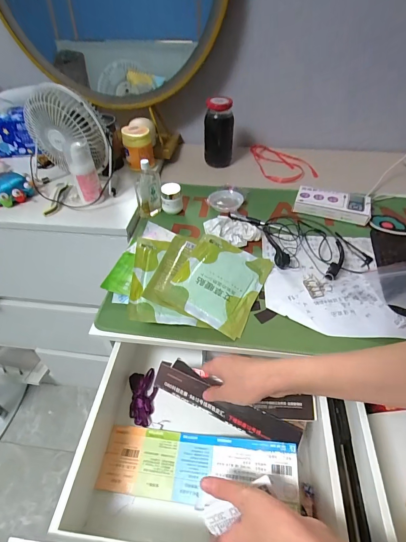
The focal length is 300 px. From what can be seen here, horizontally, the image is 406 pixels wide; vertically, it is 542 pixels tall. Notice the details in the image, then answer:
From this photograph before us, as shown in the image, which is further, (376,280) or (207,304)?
(376,280)

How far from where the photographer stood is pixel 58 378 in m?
1.10

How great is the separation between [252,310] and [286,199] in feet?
1.02

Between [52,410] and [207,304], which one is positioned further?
[52,410]

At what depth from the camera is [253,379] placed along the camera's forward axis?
0.33 metres

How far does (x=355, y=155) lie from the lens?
0.78 m

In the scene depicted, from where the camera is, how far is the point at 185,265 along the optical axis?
45.7 centimetres

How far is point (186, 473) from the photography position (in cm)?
39.0

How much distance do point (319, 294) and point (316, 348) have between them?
9.3 cm

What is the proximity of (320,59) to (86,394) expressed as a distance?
124.3 cm

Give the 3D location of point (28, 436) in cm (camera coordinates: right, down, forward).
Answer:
(-60.2, 57.1, 103.4)

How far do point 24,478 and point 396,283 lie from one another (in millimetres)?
1172

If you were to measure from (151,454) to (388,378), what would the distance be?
0.31 m

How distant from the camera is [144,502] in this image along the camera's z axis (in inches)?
14.67

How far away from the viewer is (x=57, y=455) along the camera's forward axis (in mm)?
989

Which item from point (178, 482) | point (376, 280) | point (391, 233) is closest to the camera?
point (178, 482)

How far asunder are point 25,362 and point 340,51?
139.1 centimetres

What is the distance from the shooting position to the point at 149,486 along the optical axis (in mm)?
382

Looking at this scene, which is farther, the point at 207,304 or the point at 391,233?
the point at 391,233

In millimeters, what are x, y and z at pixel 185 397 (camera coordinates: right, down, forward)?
(-25, 175, 417)

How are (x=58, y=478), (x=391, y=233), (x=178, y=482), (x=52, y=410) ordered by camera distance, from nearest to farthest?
(x=178, y=482) < (x=391, y=233) < (x=58, y=478) < (x=52, y=410)

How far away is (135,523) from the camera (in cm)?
35.9

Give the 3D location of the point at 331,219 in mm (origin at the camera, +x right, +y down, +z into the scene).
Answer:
(248, -99, 579)
